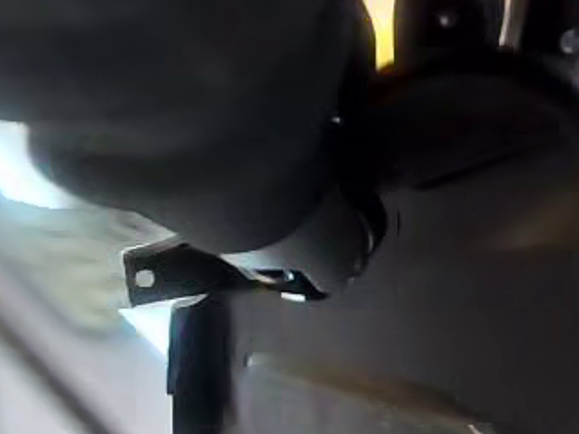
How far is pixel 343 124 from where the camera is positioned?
0.10 m

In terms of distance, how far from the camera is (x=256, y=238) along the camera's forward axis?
3.61 inches

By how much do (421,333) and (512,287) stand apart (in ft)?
0.08

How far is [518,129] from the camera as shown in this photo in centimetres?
7.8

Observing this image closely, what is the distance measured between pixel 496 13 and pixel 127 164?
6.7cm

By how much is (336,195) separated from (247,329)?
0.11 metres

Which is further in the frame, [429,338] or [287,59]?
[429,338]

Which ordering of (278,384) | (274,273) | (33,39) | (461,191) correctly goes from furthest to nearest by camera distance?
(278,384), (274,273), (461,191), (33,39)

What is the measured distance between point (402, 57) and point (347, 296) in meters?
0.06

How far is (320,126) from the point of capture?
0.08 m

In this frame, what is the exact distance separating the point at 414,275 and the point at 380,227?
1.1cm

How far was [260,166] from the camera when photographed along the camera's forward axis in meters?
0.07

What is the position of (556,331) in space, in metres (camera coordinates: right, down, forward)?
(0.042, 0.018, 0.083)

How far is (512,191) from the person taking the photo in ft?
0.26

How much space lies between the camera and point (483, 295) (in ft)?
0.30

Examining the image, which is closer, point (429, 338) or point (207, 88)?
point (207, 88)

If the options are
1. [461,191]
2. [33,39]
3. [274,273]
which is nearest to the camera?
[33,39]

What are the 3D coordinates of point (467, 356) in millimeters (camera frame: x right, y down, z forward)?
(33, 26, 98)

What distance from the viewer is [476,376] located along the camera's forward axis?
3.84 inches

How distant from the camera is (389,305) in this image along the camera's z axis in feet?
0.38

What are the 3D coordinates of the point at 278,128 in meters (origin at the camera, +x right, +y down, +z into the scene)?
(-0.001, -0.011, 0.071)

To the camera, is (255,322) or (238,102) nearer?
(238,102)
